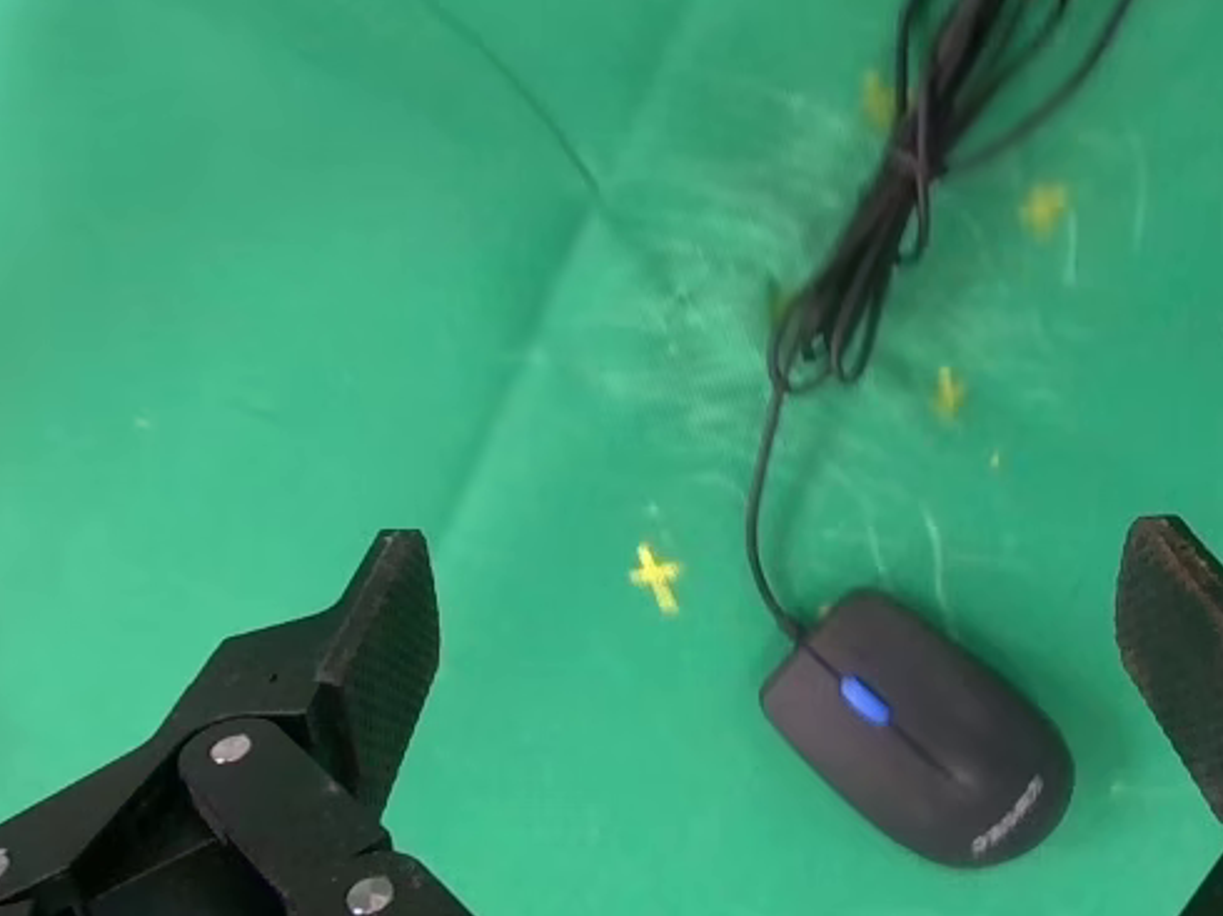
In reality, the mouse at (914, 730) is 6.0 centimetres wide.
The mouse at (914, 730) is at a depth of 32.7 centimetres.
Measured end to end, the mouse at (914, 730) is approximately 9.6 centimetres.
